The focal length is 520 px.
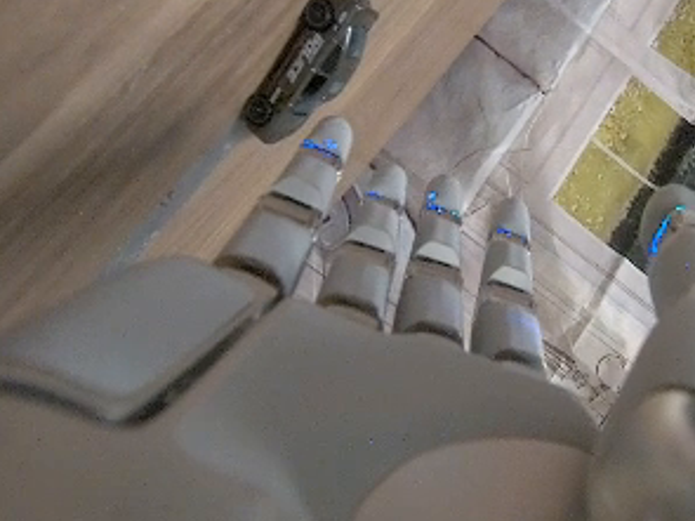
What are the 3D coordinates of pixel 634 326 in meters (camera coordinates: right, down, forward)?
(0.280, 0.063, 0.467)

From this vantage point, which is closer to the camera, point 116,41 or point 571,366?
point 116,41

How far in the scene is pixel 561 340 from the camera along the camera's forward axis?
48.6cm

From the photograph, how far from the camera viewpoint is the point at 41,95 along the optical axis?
0.502 ft

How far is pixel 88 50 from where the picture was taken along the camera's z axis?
153mm

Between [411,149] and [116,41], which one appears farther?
[411,149]

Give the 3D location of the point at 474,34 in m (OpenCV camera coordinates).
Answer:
(0.124, -0.206, 0.490)

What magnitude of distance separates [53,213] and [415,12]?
0.726 feet

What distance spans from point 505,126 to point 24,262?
40.8 centimetres

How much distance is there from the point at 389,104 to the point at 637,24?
0.29m

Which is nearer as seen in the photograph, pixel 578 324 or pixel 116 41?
pixel 116 41

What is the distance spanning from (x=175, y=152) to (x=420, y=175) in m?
0.32

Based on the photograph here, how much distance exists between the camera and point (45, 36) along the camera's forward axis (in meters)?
0.14

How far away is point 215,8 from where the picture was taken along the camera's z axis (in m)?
0.18

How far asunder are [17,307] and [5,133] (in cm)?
7.8

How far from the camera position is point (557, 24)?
0.49 meters

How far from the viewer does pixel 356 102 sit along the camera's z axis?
0.34m

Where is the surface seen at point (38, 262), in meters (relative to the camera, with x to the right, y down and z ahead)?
(-0.095, -0.001, 0.206)

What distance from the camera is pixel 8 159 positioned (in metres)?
0.16

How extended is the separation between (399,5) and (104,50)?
0.584 feet

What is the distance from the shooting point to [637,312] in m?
0.47
